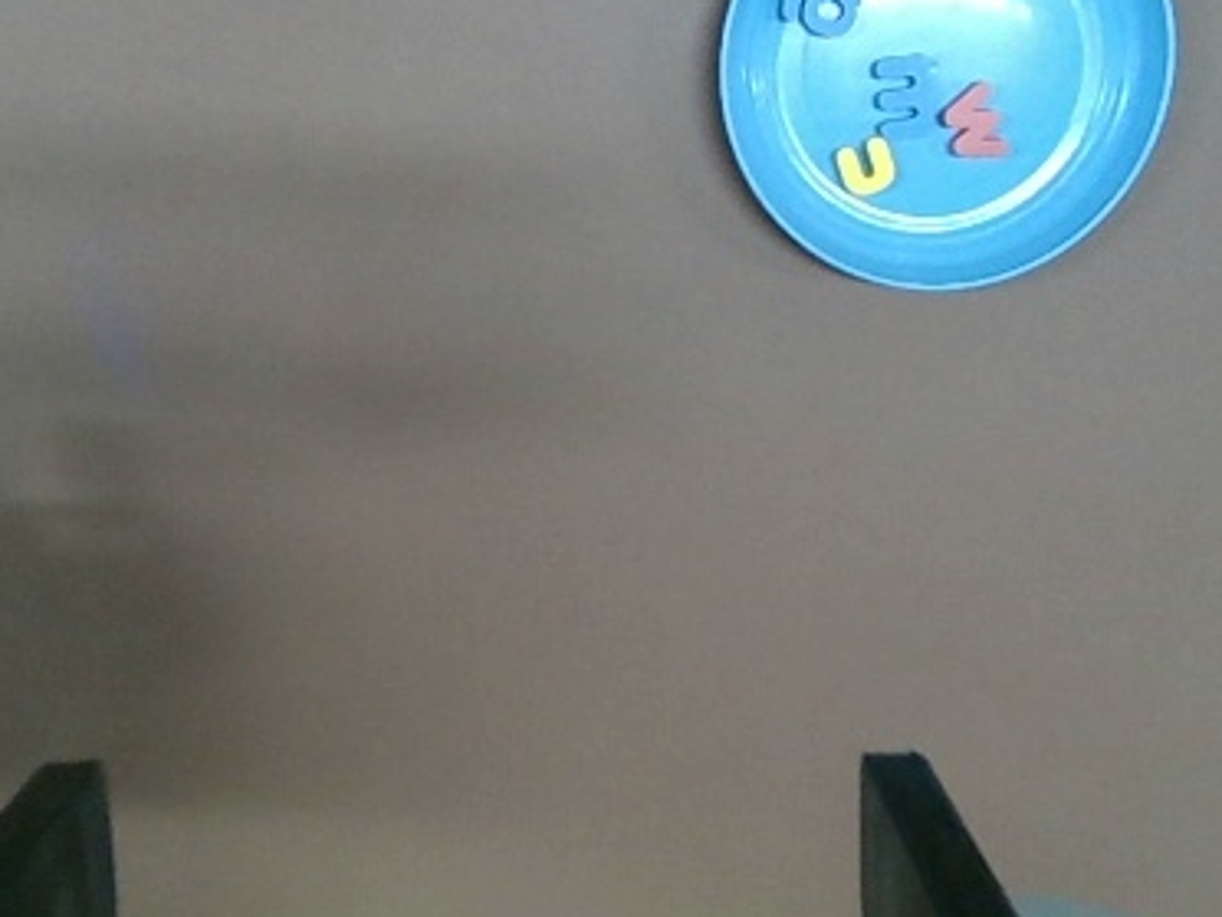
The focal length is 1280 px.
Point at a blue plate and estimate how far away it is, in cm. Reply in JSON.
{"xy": [947, 60], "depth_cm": 56.6}
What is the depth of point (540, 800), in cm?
65.6
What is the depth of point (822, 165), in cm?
57.7
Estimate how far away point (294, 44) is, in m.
0.581
